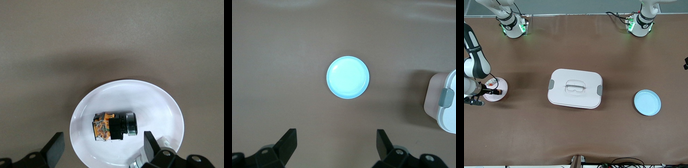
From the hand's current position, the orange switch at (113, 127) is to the right.
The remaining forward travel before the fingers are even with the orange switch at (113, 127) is 1.5 inches.
